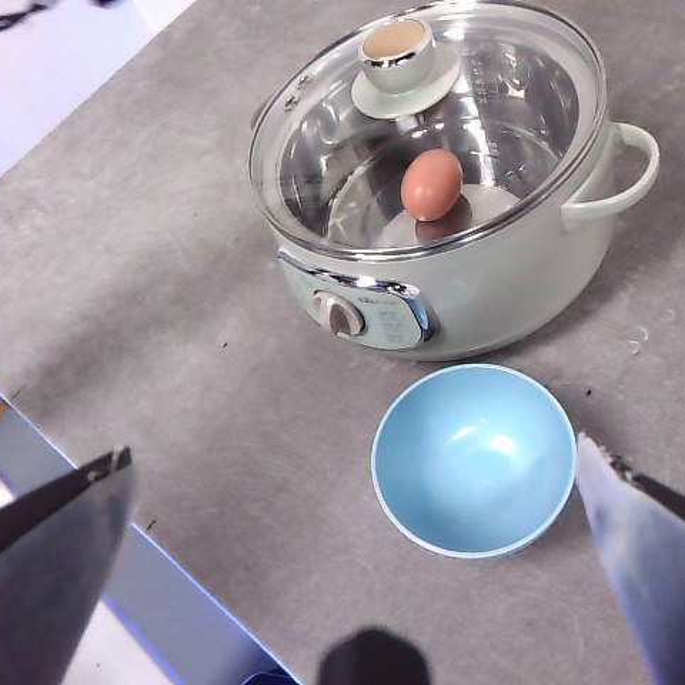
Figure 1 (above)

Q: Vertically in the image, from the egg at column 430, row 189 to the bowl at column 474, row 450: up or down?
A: Down
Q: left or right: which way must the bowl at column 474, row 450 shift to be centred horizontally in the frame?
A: Left
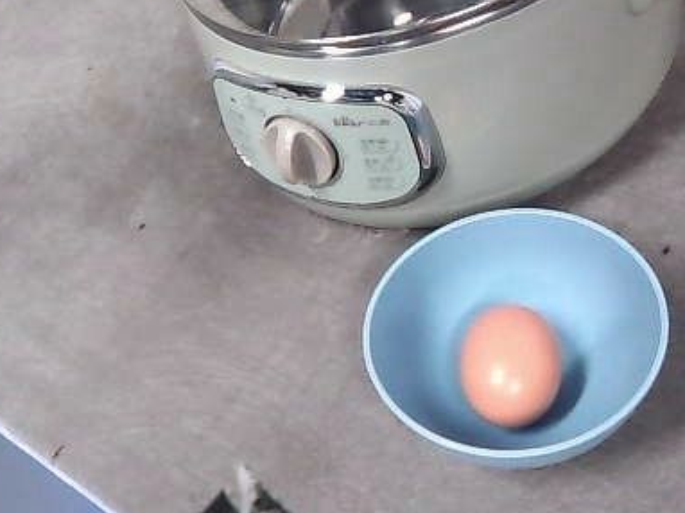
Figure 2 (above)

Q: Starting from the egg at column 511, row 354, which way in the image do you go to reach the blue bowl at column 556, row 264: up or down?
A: Up
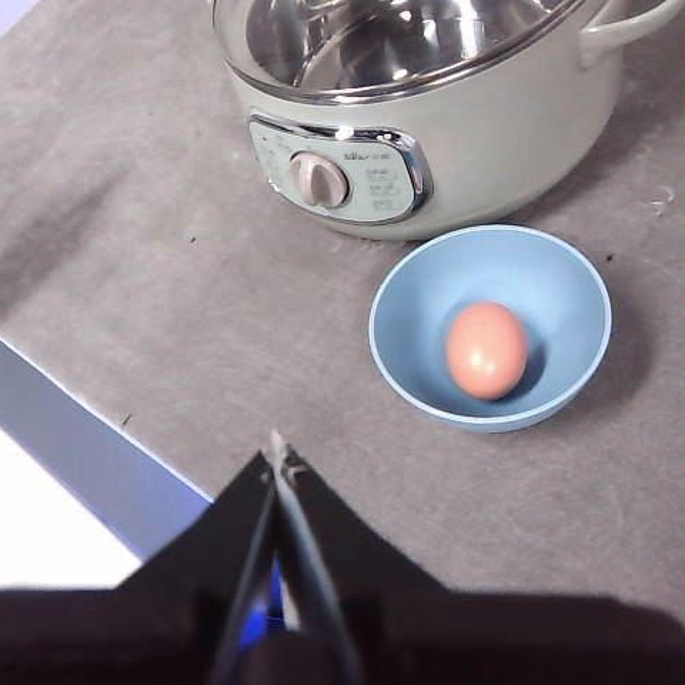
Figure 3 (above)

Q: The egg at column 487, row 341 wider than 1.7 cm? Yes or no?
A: Yes
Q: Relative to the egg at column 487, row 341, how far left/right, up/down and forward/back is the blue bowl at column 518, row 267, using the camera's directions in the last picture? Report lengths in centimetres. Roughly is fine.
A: Right 3 cm, up 4 cm, forward 3 cm
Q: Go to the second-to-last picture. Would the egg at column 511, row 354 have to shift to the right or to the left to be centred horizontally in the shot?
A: Left
